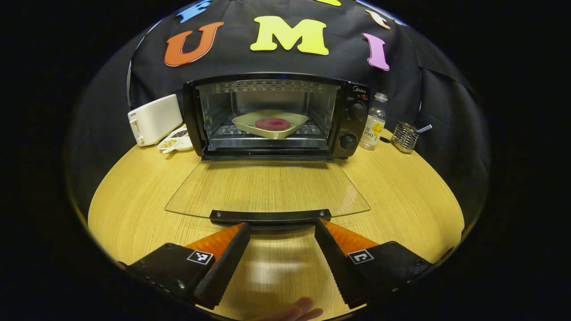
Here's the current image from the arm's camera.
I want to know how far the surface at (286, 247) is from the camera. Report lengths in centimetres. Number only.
14.8
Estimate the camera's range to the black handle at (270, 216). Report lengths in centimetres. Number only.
14.7
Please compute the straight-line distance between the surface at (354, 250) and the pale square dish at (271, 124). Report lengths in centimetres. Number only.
28.9
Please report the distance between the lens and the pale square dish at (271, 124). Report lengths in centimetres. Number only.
29.8
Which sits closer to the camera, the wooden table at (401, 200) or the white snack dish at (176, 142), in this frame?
wooden table
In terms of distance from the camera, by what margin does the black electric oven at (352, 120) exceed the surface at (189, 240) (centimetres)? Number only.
8.5
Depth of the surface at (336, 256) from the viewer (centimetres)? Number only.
7.8
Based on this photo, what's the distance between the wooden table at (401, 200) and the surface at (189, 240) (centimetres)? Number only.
36.9
